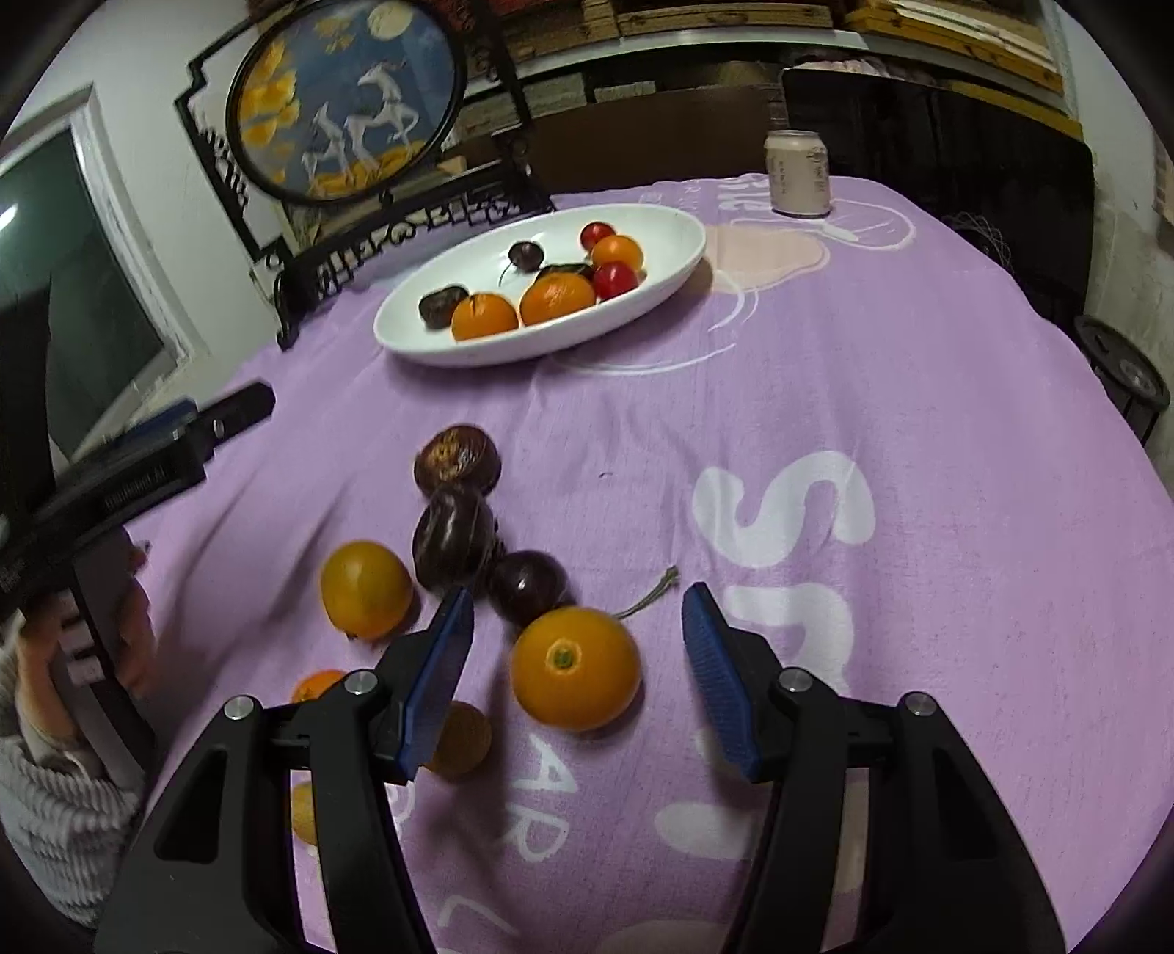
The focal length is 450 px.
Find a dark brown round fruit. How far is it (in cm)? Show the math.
Pixel: (527, 581)
Edges: (492, 605), (558, 563)
Size in pixels = sqrt((558 - 492)^2 + (605 - 563)^2) = 78 px
Actual size: about 2.5 cm
Depth = focal length * actual size / size in pixels = 450 * 2.5 / 78 = 14.4 cm
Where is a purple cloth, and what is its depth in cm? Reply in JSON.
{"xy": [845, 428], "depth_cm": 16.5}
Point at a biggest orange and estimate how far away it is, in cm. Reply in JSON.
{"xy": [577, 660], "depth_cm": 10.2}
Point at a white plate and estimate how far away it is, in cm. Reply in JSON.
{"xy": [670, 236], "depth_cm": 31.4}
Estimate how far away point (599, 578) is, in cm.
15.5
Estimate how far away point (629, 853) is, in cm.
9.0
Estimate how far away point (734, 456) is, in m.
0.175
